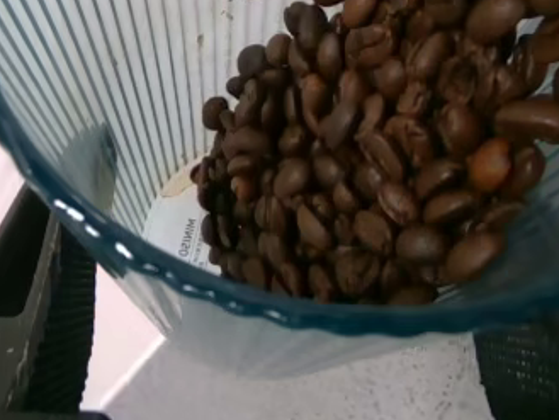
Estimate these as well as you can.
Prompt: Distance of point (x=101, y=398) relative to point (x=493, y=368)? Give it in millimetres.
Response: Around 579 mm, point to point.

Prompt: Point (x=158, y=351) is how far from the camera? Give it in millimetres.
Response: Roughly 585 mm.

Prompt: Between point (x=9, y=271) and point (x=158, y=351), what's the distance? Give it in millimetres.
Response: Close to 527 mm.

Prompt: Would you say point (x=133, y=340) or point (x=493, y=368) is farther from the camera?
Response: That's point (x=133, y=340).

